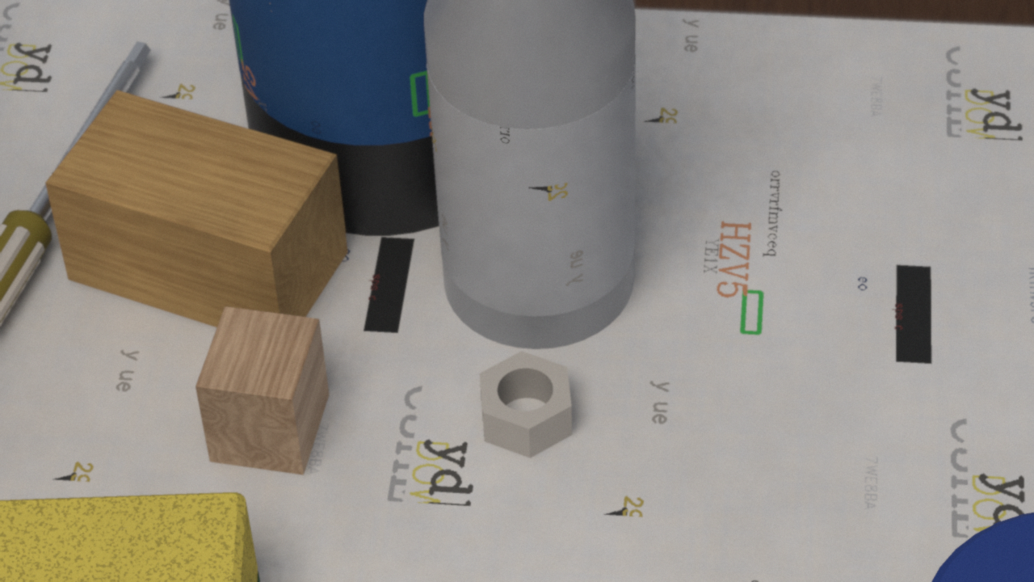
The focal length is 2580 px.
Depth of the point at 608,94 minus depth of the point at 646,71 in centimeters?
-14.6 centimetres
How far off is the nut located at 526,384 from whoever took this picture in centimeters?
75.9 centimetres
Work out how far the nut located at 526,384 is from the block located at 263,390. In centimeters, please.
8.2 centimetres
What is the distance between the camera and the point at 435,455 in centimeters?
75.0 centimetres
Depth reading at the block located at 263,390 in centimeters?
72.3 centimetres
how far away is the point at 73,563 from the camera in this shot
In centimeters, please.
67.8 centimetres
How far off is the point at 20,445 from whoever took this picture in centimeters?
75.7 centimetres
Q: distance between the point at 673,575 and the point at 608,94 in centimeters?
13.5 centimetres
